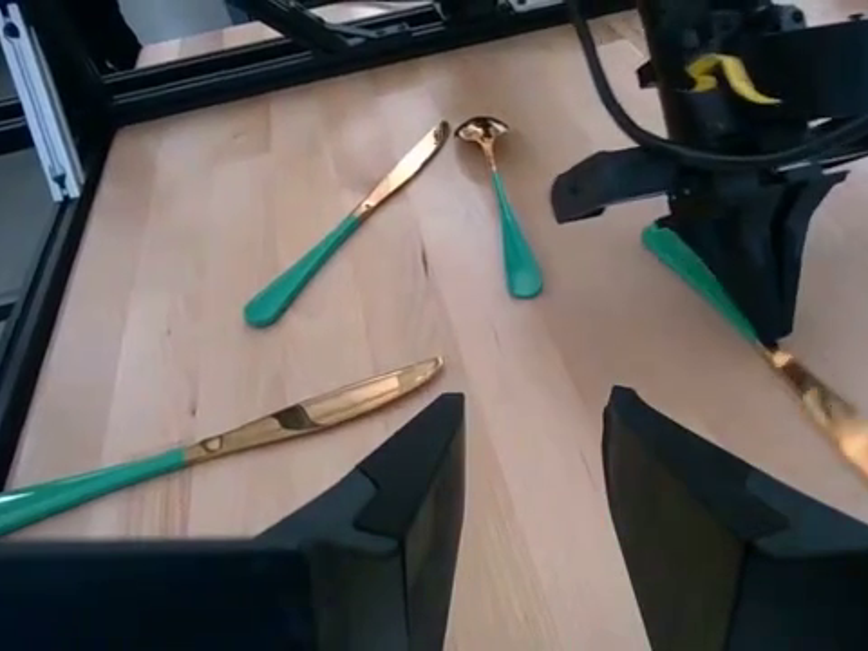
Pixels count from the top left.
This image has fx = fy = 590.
Input: how much do i slide the jaws over and up or down so they're lined up on the slim green handle located at (11, 509)
[centimetres] Leave out the unit. Use signs: + is right and down.
Output: [-22.9, 11.7]
Input: In the left-right direction, how far is the gold blade located at (358, 398) from the fingers? [centimetres] Leave out the unit. Use signs: + is right.
Output: -7.4
Input: how far do I still have to push forward to be even with the slim green handle located at (11, 509)
[centimetres] Leave out the unit.
Output: 12.5
Input: What advance is still needed to bring the fingertips level with the gold blade located at (358, 398)? [centimetres] Leave out the unit.
Output: 16.6
